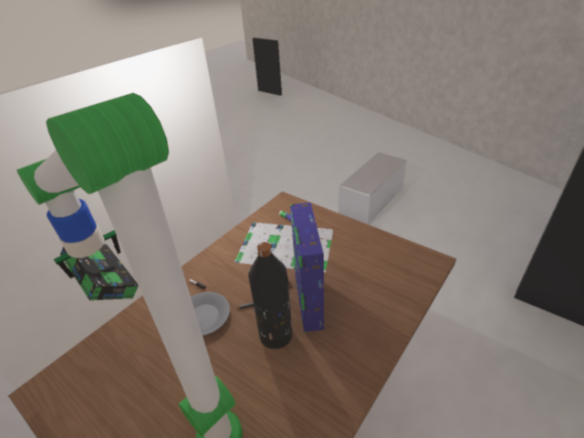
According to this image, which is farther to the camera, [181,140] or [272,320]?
[181,140]

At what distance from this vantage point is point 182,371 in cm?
55.9

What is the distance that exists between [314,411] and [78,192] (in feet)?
3.19

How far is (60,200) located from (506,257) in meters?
2.09

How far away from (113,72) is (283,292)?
883 millimetres

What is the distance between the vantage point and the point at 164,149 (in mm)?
349

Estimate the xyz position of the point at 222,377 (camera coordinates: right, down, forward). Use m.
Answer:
(-0.168, 0.380, 0.888)

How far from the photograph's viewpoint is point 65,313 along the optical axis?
51.24 inches

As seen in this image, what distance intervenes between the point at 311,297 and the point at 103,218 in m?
0.84

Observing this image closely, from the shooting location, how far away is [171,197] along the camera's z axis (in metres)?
1.50

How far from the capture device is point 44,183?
582 mm

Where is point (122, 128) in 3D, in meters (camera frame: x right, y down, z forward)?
(-0.145, -0.078, 0.317)

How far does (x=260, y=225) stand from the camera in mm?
1342

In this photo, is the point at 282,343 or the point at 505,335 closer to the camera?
the point at 282,343

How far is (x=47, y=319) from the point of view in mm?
1258

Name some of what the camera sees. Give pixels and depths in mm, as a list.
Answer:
- bottle (271, 298): 822 mm
- box (102, 276): 793 mm

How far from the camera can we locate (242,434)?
30.39 inches

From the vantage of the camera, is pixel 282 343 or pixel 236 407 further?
pixel 282 343
